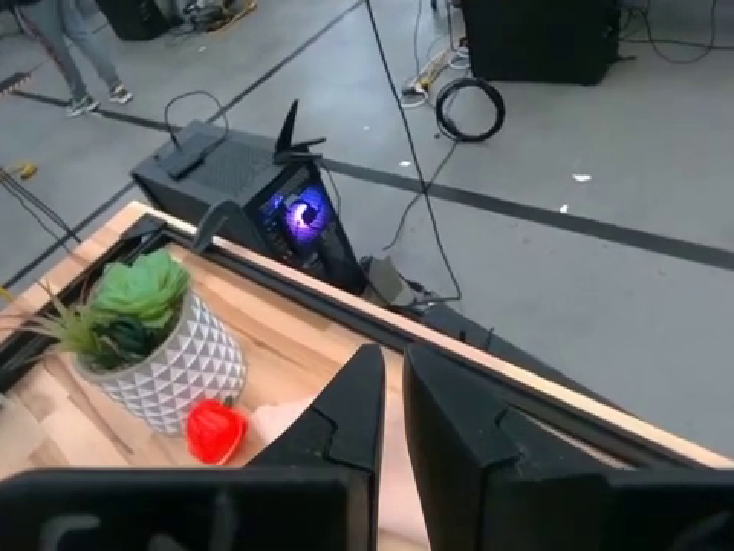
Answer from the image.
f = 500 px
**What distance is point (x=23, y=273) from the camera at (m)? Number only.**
2.58

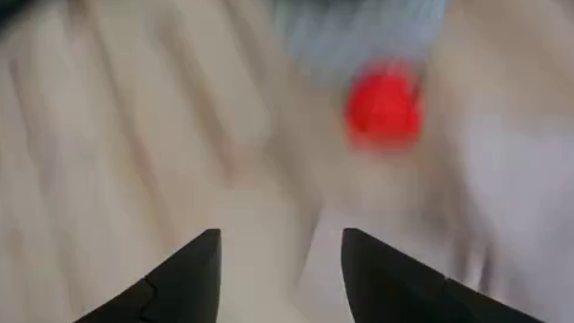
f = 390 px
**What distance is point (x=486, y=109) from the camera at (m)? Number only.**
0.30

